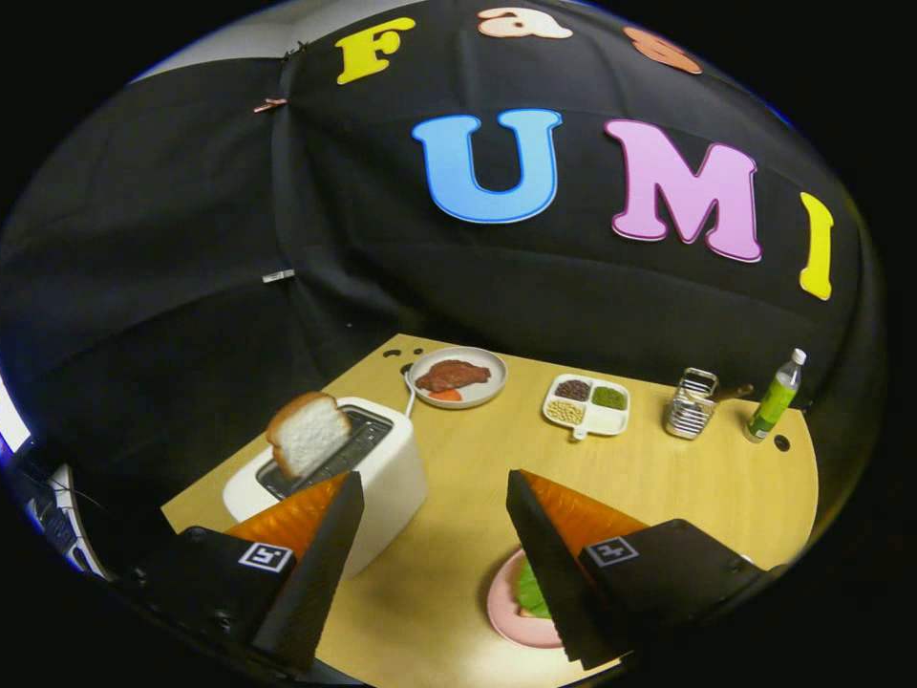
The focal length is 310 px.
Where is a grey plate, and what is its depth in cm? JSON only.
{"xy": [486, 392], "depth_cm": 59.4}
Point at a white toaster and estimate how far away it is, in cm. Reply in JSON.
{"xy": [381, 469], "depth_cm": 25.7}
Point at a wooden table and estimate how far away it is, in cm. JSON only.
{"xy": [678, 478], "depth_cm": 34.0}
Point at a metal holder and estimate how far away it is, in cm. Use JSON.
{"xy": [691, 406], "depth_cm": 40.7}
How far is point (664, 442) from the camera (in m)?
0.412
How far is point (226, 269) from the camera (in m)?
0.647
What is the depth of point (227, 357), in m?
0.708
